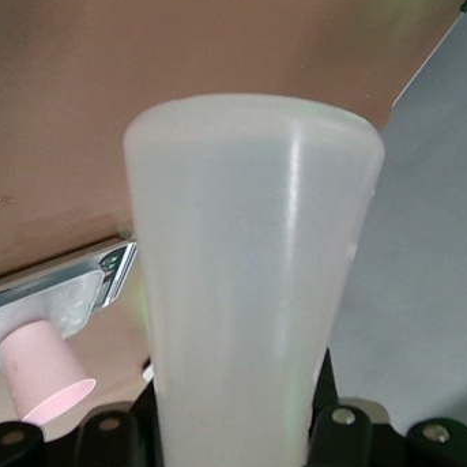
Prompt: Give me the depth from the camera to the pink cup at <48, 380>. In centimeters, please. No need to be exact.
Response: approximately 50 cm

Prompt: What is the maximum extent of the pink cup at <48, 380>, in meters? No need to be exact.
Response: approximately 0.09 m

